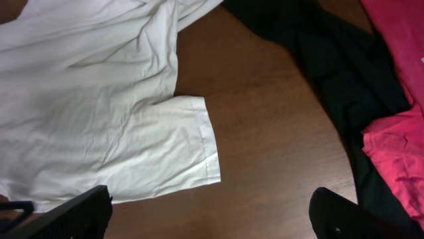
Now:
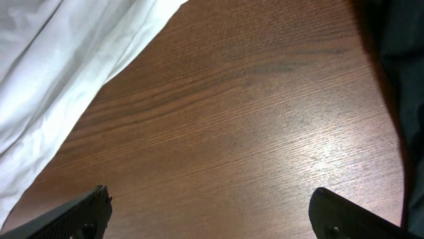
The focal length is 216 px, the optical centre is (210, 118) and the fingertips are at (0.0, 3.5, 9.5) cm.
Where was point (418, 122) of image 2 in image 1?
[343, 117]
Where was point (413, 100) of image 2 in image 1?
[335, 102]
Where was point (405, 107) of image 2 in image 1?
[332, 107]
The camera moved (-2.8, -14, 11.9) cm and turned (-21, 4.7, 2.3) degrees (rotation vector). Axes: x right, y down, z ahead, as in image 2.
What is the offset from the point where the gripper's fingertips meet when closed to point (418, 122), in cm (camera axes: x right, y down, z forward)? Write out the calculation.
Match in image 1: (343, 117)
Lens distortion: small
With the camera's turn undone = (343, 117) rotated by (21, -4.7, -2.3) degrees = (327, 31)
Parallax in x = 327 − 418 = -91 px
Pixels from centre = 327 − 210 = 117 px
Depth = (focal length × move right − pixels from centre × move ahead) / parallax = (216 × (-2.8) − 117 × 11.9) / (-91) = (-604.8 − 1392.3) / (-91) = -1997.1 / (-91) = 21.9 cm
Right of the camera ≈ 21.4 cm
Down from the camera ≈ 0.4 cm
From the fingertips = (right, down, depth) − fingertips = (21.4, 0.4, 21.9) − (0.0, 3.5, 9.5) = (21.4, -3.1, 12.4) cm
Would closing now pinch that exact spot? no
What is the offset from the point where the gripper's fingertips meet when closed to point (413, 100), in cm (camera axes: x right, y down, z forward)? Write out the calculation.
Match in image 1: (335, 102)
Lens distortion: small
With the camera's turn undone = (335, 102) rotated by (21, -4.7, -2.3) degrees = (321, 14)
Parallax in x = 321 − 413 = -92 px
Pixels from centre = 321 − 210 = 111 px
Depth = (focal length × move right − pixels from centre × move ahead) / parallax = (216 × (-2.8) − 111 × 11.9) / (-92) = (-604.8 − 1320.9) / (-92) = -1925.7 / (-92) = 20.9 cm
Right of the camera ≈ 19.9 cm
Down from the camera ≈ -1.8 cm
From the fingertips = (right, down, depth) − fingertips = (19.9, -1.8, 20.9) − (0.0, 3.5, 9.5) = (19.9, -5.3, 11.4) cm
Would closing now pinch that exact spot? no
